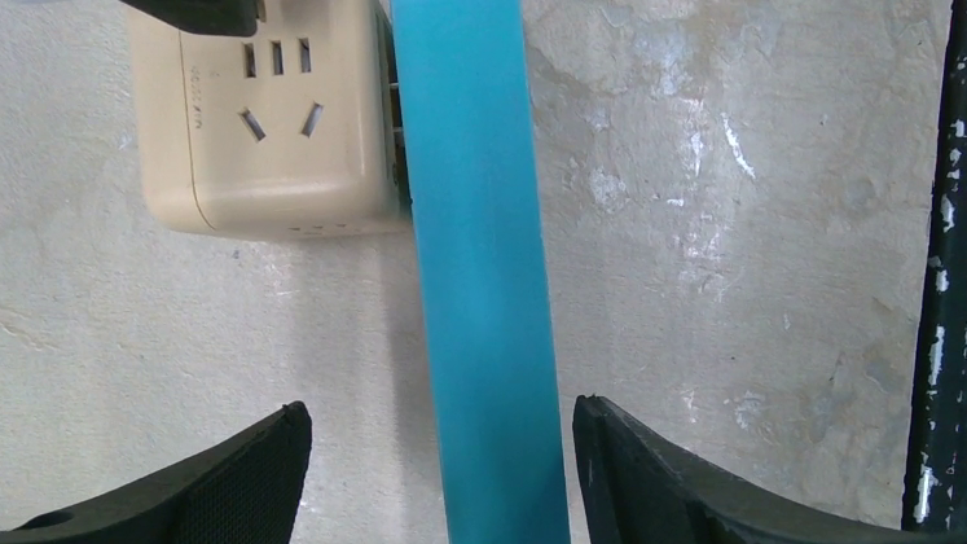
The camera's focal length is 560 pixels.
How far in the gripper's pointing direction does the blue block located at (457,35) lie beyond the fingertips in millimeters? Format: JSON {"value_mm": 53}
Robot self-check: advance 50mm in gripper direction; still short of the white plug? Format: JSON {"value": false}
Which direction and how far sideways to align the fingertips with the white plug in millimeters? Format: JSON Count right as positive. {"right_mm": -39}
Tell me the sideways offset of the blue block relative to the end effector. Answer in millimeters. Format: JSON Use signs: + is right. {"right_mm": 3}
